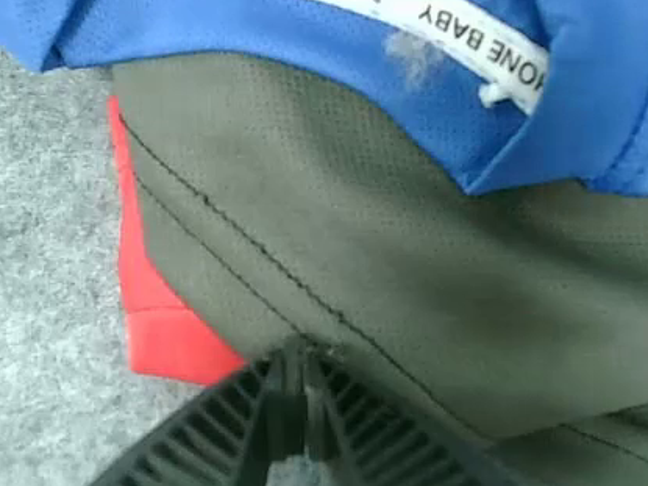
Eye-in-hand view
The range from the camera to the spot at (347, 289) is 13 centimetres.
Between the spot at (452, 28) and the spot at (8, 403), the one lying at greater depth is the spot at (8, 403).
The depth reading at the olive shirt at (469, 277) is 13 centimetres.
